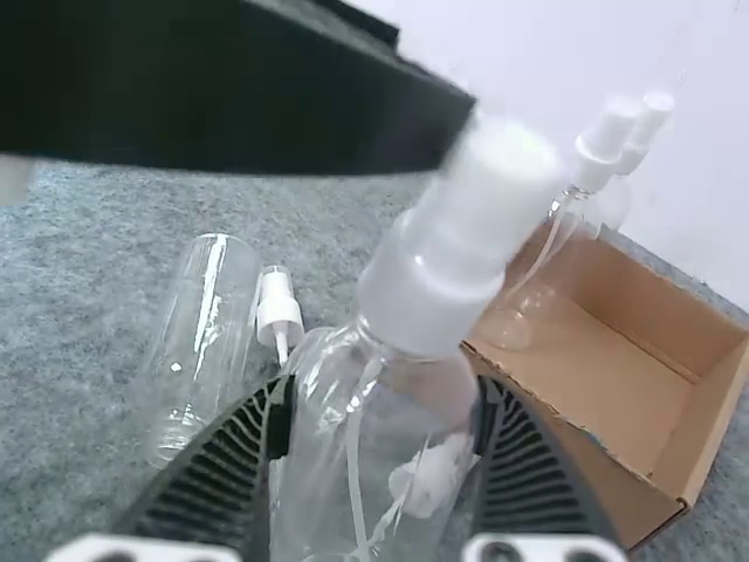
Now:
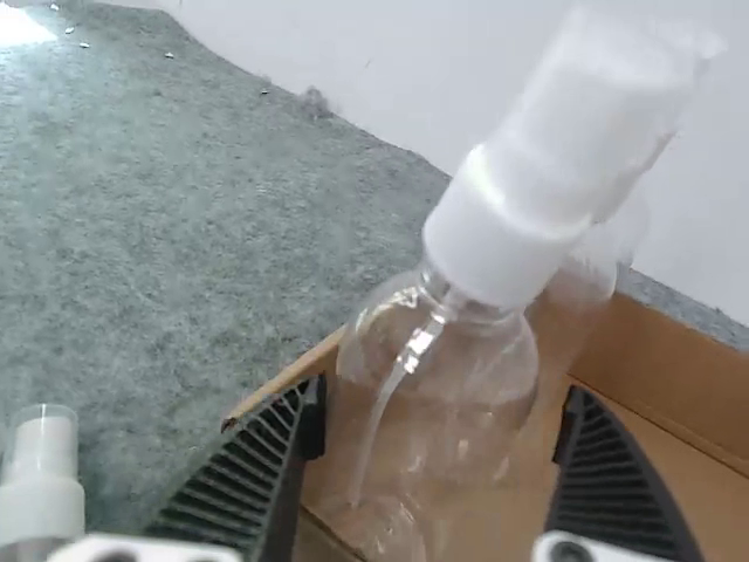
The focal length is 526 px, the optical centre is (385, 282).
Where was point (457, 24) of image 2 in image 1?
[535, 31]
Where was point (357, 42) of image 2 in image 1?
[454, 38]
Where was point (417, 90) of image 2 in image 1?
[497, 80]
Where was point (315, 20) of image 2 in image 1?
[422, 17]
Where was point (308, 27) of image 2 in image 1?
[416, 22]
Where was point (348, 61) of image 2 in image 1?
[444, 52]
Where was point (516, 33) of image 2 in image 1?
[581, 43]
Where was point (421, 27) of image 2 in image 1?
[507, 31]
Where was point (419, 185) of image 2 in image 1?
hidden
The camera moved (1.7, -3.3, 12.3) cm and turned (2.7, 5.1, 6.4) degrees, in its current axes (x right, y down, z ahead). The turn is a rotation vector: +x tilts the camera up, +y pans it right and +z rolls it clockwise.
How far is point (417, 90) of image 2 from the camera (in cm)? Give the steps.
Match in image 1: (497, 80)
Lens distortion: small
With the camera's turn undone = (497, 80) rotated by (-2.7, -5.1, -6.4) degrees = (426, 102)
Parallax in y = 102 − 90 = 12 px
Pixels from centre = 102 − 282 = -180 px
Depth = (focal length × move down − pixels from centre × move ahead) ÷ parallax = (526 × (-3.3) − (-180) × 12.3) ÷ 12 = (-1735.8 − (-2214)) ÷ 12 = 478.2 ÷ 12 = 39.9 cm
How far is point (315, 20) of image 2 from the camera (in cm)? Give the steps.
Match in image 1: (422, 17)
Lens distortion: small
With the camera's turn undone = (422, 17) rotated by (-2.7, -5.1, -6.4) degrees = (347, 47)
Parallax in x = 347 − 315 = 32 px
Pixels from centre = 347 − 385 = -38 px
Depth = (focal length × move right − pixels from centre × move ahead) ÷ parallax = (526 × 1.7 − (-38) × 12.3) ÷ 32 = (894.2 − (-467.4)) ÷ 32 = 1361.6 ÷ 32 = 42.5 cm
